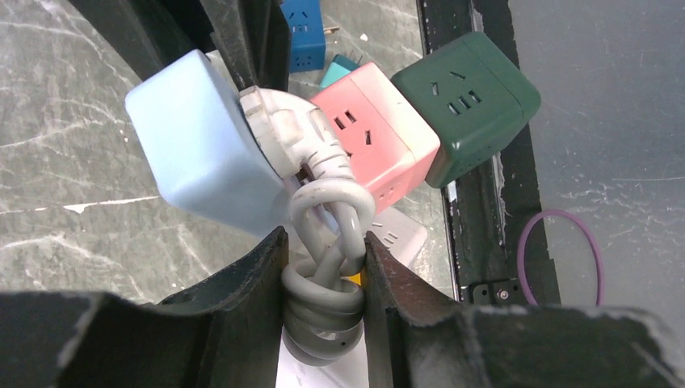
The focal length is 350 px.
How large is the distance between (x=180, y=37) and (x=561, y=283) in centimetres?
48.0

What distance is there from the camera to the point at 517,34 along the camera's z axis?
0.450m

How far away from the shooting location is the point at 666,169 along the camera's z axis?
0.461m

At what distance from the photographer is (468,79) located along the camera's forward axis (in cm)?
17.4

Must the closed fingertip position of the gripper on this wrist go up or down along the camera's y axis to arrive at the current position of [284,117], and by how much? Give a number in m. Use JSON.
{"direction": "up", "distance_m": 0.044}

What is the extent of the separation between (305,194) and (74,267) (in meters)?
0.402

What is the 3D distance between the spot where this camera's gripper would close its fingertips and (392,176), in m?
0.040

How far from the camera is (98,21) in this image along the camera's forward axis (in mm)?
127

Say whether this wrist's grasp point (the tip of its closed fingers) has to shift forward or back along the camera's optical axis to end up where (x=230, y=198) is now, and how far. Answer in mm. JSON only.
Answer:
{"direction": "back", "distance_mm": 32}

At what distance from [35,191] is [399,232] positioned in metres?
0.401

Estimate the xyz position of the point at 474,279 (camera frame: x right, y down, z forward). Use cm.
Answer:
(16.2, 10.1, 42.3)

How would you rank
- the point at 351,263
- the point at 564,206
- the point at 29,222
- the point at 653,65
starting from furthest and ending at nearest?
the point at 653,65 → the point at 564,206 → the point at 29,222 → the point at 351,263

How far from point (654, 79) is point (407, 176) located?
51.6 cm

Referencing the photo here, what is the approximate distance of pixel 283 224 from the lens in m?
0.147

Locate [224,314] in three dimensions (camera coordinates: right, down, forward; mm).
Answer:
(-21, 22, 63)

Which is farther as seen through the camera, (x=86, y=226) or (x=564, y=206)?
(x=564, y=206)

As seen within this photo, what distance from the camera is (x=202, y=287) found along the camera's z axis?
8.6 cm

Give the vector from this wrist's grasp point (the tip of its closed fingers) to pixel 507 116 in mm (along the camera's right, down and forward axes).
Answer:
(88, -57, 22)

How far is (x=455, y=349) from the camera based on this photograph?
1.60 inches

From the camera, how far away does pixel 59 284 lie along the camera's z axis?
378mm

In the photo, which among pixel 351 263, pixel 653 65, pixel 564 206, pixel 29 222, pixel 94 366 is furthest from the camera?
pixel 653 65

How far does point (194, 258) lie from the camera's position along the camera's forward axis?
394 millimetres

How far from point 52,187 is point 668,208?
759mm

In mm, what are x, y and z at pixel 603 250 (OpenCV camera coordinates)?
(336, 69, 442)

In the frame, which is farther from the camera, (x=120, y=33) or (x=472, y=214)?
(x=472, y=214)

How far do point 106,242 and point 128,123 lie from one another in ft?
0.448

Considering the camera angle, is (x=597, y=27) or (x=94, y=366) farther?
(x=597, y=27)
